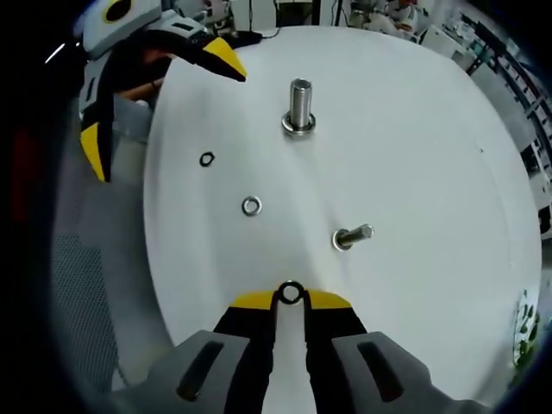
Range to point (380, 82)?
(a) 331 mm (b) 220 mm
b
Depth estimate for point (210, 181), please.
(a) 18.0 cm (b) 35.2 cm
a
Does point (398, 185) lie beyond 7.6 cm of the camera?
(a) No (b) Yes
b
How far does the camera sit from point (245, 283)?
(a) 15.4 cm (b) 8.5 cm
a
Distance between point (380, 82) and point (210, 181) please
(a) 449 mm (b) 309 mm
b
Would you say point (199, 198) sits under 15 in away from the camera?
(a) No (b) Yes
b
